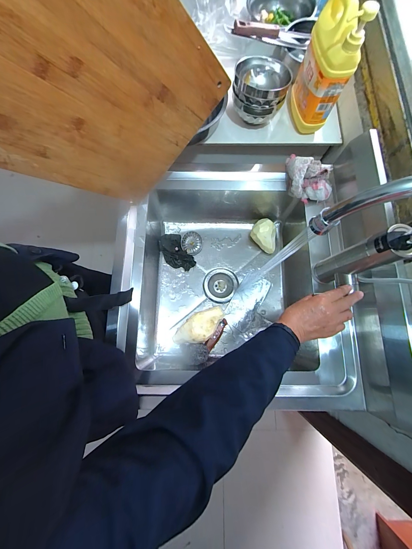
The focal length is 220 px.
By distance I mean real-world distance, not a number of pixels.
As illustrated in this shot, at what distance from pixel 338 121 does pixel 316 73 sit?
194mm

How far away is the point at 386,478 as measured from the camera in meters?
0.45

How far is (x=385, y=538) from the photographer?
3.890 ft

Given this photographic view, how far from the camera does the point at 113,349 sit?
381mm

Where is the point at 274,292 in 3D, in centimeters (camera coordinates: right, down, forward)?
(21.9, 5.8, 69.6)

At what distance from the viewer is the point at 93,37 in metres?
0.27

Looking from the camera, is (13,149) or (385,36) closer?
(13,149)

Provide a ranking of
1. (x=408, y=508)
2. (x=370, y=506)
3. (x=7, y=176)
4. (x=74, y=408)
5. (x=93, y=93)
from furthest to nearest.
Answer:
(x=7, y=176)
(x=370, y=506)
(x=408, y=508)
(x=93, y=93)
(x=74, y=408)

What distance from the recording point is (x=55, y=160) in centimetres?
37.5

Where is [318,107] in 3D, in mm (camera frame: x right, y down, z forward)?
(269, -399, 523)

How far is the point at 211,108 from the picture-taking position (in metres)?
0.43

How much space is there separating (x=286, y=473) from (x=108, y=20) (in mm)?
1841

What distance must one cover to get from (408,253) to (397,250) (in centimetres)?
1.3

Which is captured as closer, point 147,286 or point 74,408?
point 74,408

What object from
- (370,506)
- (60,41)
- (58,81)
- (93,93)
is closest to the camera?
(60,41)

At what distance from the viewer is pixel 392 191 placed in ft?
0.65

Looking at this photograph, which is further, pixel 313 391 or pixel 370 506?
pixel 370 506

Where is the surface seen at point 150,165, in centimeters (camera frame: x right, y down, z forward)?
(-12.2, -24.0, 48.1)

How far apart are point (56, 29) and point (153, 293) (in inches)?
21.94

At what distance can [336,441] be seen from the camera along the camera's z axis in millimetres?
613

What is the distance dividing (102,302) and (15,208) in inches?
74.78

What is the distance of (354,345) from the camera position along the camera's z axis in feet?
1.64

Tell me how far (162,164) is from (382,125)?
1.671 ft
